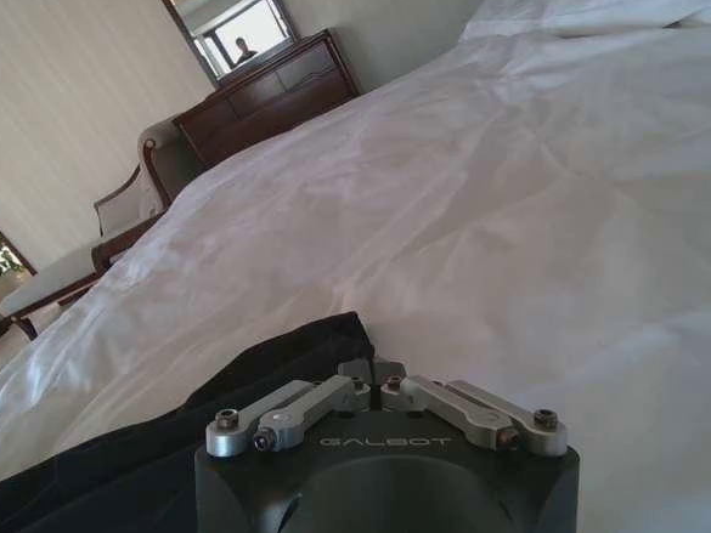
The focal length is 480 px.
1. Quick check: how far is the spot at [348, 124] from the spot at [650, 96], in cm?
About 70.8 centimetres
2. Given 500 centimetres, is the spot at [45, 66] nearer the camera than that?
Yes
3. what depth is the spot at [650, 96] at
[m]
About 0.459 metres
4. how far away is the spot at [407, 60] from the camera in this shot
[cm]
About 322.4 centimetres
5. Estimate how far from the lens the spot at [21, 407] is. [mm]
About 579 millimetres
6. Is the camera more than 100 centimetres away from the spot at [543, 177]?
No
